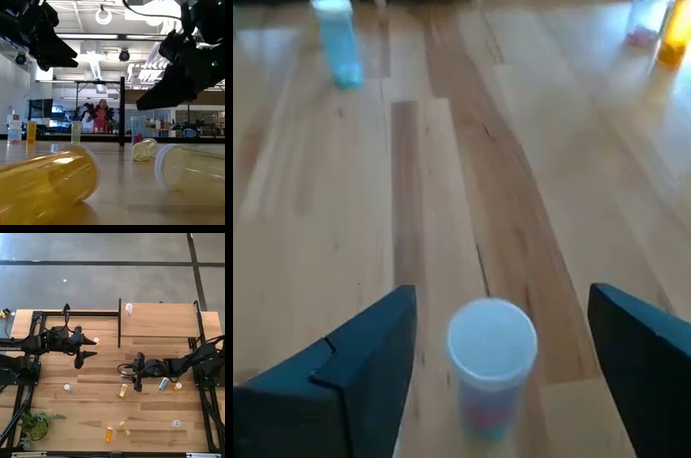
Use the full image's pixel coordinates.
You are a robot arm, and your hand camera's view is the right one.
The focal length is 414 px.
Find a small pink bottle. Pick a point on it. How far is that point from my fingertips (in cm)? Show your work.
Where the fingertips would meet: at (510, 298), depth ≈ 10.9 cm
Small pink bottle: at (492, 363), depth ≈ 11.5 cm
Forward = object depth - fingertip depth = 11.5 - 10.9 = 0.6 cm
Right of the fingertips ≈ -0.5 cm
Down from the fingertips ≈ 1.9 cm
Straight-line distance = sqrt(forward^2 + right^2 + down^2) = sqrt(0.6^2 + (-0.5)^2 + 1.9^2) = 2.1 cm
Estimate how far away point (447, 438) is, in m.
0.16
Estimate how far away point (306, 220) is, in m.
0.23
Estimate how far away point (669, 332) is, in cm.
7.6
